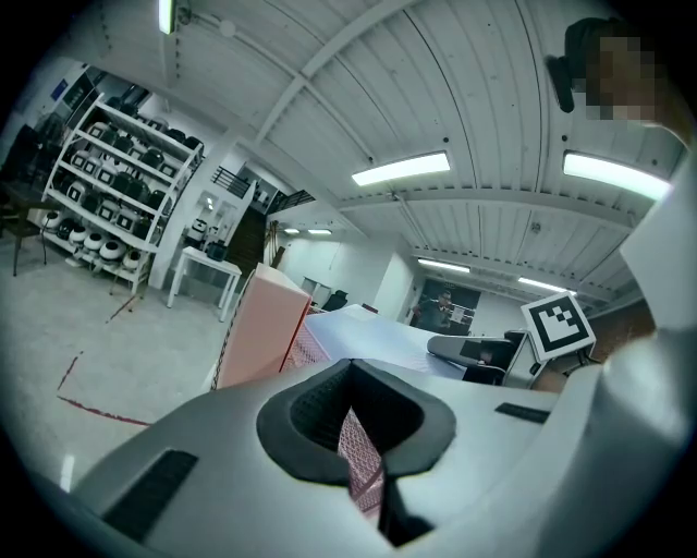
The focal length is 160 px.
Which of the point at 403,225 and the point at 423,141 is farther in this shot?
the point at 403,225

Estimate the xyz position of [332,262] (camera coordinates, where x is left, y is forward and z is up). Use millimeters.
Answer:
(496, 4791, 479)

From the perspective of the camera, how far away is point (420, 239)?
11.820ft

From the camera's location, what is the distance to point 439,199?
6.387 feet

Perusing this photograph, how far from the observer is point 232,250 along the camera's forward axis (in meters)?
4.500

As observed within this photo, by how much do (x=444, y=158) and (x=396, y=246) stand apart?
2.688m

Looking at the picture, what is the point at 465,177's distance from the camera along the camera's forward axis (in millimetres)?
1581

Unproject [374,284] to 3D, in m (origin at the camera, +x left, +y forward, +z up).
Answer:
(-0.570, 3.782, -0.155)

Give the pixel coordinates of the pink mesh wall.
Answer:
[358,453]

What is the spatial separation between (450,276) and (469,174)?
11.158ft

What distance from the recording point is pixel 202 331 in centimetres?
155.1

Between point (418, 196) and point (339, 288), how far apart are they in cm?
291.2

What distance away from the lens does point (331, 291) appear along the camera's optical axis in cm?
438.2

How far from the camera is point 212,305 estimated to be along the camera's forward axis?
2258mm

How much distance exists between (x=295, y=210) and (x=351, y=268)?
254.8 cm

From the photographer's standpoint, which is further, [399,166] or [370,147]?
[370,147]

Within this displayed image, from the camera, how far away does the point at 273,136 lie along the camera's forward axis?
207.1cm

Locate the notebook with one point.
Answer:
(370,331)

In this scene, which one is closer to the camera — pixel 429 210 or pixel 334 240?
pixel 429 210
